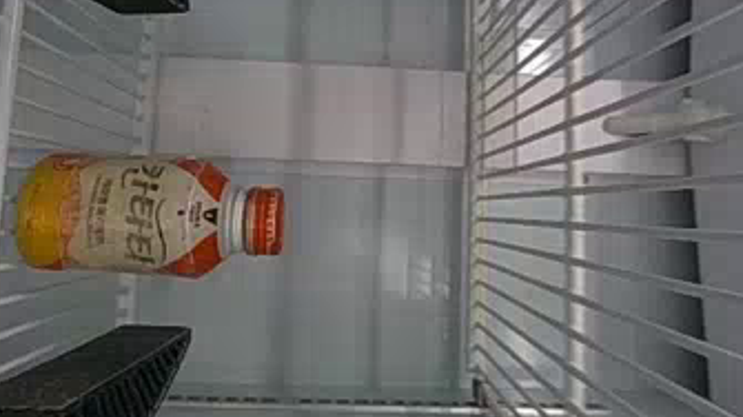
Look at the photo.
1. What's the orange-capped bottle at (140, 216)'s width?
About 5.9 cm.
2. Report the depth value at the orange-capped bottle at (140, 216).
About 23.4 cm.
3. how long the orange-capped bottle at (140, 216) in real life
About 12.7 cm.
